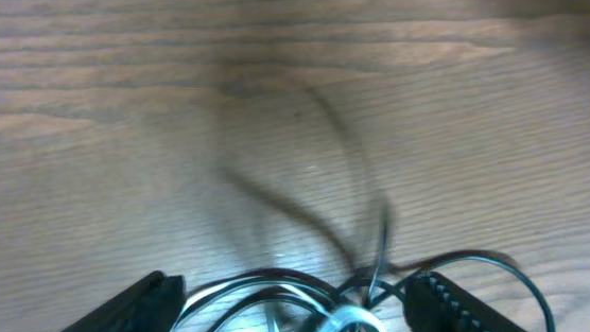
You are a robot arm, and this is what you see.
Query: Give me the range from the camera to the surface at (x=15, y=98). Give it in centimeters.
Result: About 21.2 centimeters.
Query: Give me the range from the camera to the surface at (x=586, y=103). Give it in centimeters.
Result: About 24.6 centimeters.
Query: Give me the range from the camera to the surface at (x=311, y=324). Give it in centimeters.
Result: About 22.5 centimeters.
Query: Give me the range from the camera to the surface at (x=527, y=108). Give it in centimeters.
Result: About 24.2 centimeters.
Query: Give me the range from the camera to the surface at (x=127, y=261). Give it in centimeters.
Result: About 21.6 centimeters.
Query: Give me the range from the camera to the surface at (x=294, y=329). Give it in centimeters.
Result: About 22.3 centimeters.
